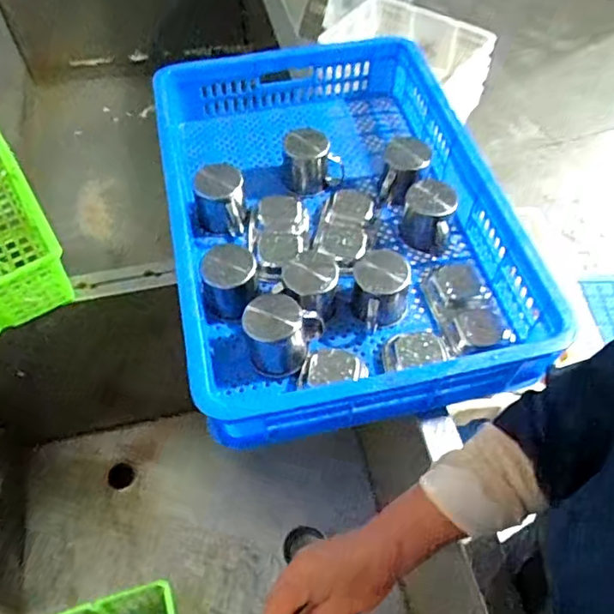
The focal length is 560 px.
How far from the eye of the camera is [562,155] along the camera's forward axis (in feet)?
6.26

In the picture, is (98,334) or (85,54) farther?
(85,54)

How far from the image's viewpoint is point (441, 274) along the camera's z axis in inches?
28.66

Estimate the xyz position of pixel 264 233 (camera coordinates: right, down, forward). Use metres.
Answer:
(-0.056, -0.097, 0.744)

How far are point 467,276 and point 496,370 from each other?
0.518ft

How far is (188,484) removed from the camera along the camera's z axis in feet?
3.31

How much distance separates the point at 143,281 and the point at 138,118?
709 mm

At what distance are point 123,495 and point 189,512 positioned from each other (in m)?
0.12

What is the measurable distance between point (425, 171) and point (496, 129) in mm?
1580

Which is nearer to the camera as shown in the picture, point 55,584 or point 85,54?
point 55,584

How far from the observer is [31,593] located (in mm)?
869

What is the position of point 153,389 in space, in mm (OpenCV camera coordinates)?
(-260, 140, 959)

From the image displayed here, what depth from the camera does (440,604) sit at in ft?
2.57

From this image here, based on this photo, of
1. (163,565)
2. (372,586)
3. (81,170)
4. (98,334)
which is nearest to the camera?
(372,586)

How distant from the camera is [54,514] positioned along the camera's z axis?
36.66 inches

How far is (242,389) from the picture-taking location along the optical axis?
0.65 meters

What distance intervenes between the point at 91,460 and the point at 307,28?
2.19m

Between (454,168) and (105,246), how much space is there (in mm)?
804

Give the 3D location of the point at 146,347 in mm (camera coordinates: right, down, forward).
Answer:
(-244, 62, 858)

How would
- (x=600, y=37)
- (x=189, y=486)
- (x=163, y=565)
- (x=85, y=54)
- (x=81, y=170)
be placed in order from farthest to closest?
(x=600, y=37) > (x=85, y=54) > (x=81, y=170) > (x=189, y=486) > (x=163, y=565)

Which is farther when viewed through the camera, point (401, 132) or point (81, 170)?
point (81, 170)

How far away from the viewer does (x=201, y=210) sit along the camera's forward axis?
2.531ft

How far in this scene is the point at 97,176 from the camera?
1.26 meters
